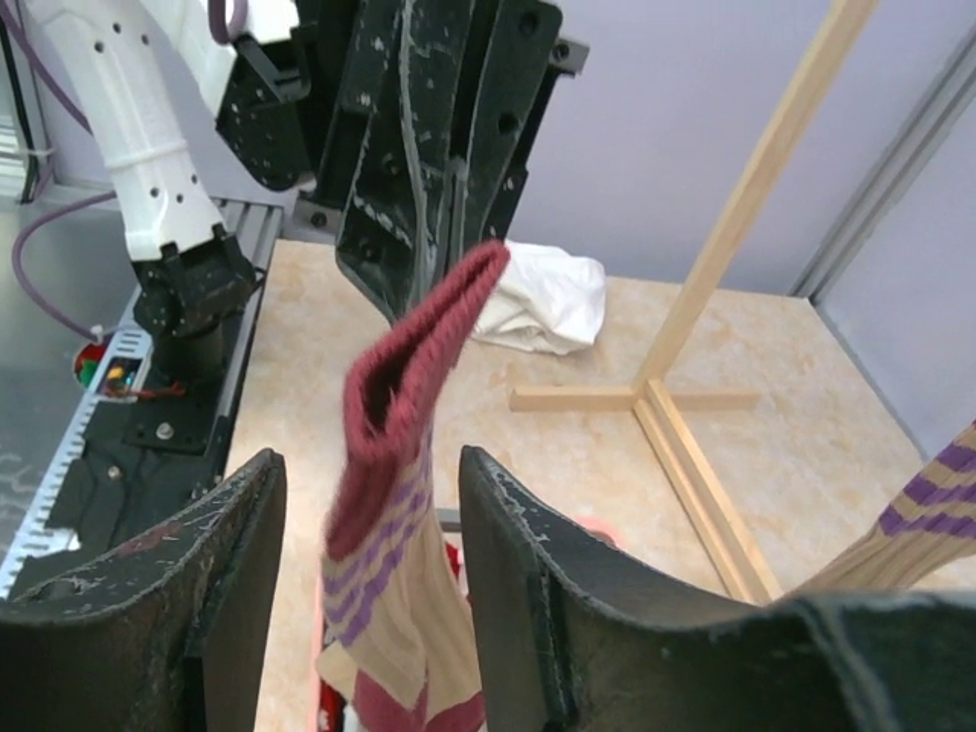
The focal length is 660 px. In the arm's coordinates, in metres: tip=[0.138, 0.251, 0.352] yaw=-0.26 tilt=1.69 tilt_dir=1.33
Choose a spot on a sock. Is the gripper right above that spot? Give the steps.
Sock: at (963, 511)
Spot straight below the gripper: (373, 461)
Error right in the picture ~ 0.251 m
Error up in the picture ~ 0.060 m (as if seen from straight overhead; perspective puts the point's pixel below the landing spot)
Picture right, in the arm's axes = (cos(yaw), sin(yaw)) = (cos(-0.26), sin(-0.26)) = (0.966, -0.257)
Picture up, in the arm's axes = (-sin(yaw), cos(yaw)) = (0.257, 0.966)
Move = error right * picture right + error up * picture up = 0.251 * (0.966, -0.257) + 0.060 * (0.257, 0.966) = (0.258, -0.007) m
Target = tip + move = (0.138, 0.251) + (0.258, -0.007) = (0.396, 0.244) m
Distance to move = sqrt(0.258**2 + (-0.007)**2) = 0.258 m
Lined up (within 0.02 m)? 0.258 >= 0.02, so no
